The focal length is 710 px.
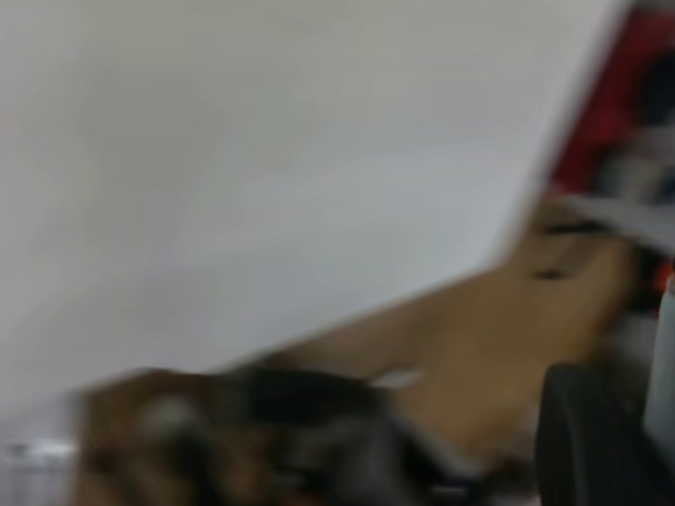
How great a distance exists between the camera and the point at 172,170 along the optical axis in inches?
14.36

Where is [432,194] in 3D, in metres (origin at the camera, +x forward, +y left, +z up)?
(0.565, -0.075, 0.046)

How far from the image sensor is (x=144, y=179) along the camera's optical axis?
1.166 ft

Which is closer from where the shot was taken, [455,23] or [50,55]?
[50,55]

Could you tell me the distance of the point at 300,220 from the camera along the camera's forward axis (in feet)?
1.510

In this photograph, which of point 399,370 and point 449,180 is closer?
point 449,180

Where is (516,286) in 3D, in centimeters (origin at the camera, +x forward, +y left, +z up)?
(226.1, -56.8, -10.8)

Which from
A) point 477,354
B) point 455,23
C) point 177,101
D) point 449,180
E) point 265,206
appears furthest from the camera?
point 477,354

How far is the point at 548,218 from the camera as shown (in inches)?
85.53

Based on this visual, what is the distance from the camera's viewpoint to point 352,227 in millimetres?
507

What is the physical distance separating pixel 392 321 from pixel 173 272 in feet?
4.812

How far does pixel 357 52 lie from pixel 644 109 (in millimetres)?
1074

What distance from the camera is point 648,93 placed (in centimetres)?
131.4

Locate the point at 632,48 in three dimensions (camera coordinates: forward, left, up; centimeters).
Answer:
(130.5, -53.8, 37.4)

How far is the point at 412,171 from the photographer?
528 millimetres

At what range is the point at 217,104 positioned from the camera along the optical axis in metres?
0.365

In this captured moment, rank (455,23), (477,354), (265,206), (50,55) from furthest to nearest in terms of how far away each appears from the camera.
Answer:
(477,354), (455,23), (265,206), (50,55)

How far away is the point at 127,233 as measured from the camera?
36.3 centimetres

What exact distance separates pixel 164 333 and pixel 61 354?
0.063 metres

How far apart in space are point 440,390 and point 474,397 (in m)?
0.272

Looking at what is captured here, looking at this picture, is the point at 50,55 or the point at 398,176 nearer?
the point at 50,55

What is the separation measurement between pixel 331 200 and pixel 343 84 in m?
0.081

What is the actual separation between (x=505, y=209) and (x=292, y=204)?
0.293m
